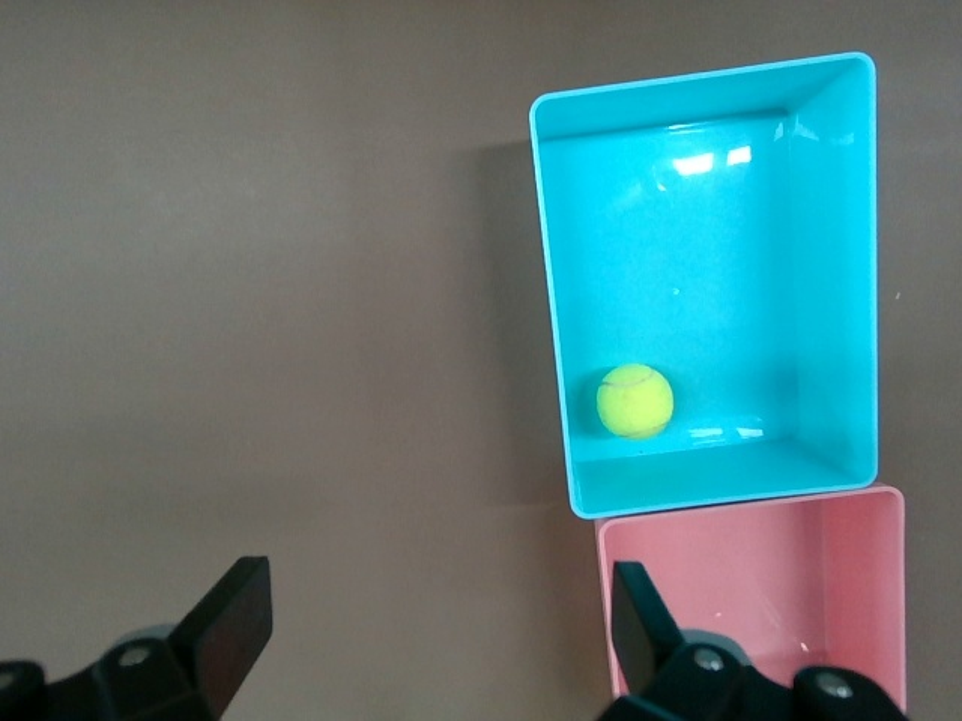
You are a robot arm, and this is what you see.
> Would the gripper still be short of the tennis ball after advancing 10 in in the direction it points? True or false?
True.
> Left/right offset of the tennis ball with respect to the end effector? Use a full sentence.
The side offset from the fingertips to the tennis ball works out to 5.6 in right.
